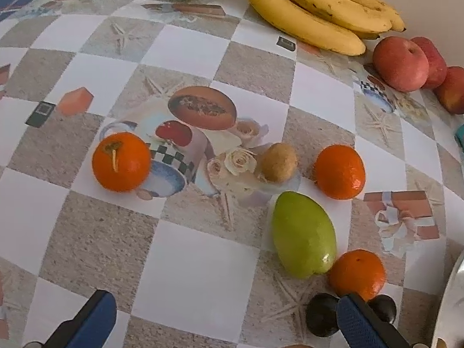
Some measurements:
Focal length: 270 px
What's the actual width across the green fruit located at 302,229? Reply in plain English.
=> Side to side, the width of the green fruit located at 302,229 is about 0.036 m.
What length does the green fruit located at 302,229 have? Reply in plain English.
=> The overall length of the green fruit located at 302,229 works out to 0.050 m.
